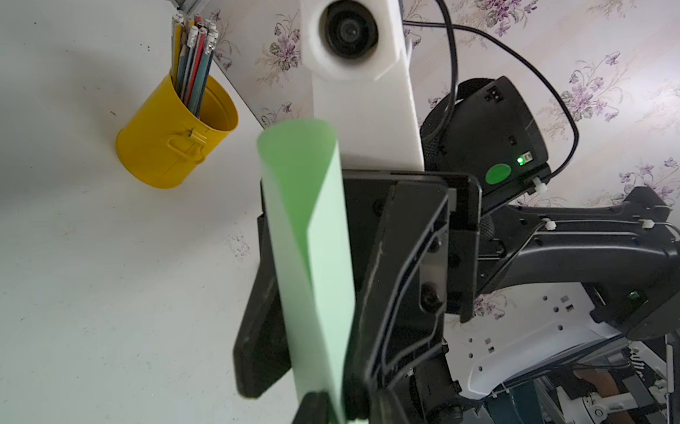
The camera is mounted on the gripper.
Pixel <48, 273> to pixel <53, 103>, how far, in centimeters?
My estimate is 19.6 cm.

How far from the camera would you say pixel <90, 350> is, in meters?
0.337 m, roughly.

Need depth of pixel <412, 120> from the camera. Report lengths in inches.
The depth is 6.3 in.

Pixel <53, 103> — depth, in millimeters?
Looks like 427 mm.

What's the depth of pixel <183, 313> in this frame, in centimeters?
42.1 cm, roughly.

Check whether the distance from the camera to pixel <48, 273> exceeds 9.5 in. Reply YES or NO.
YES

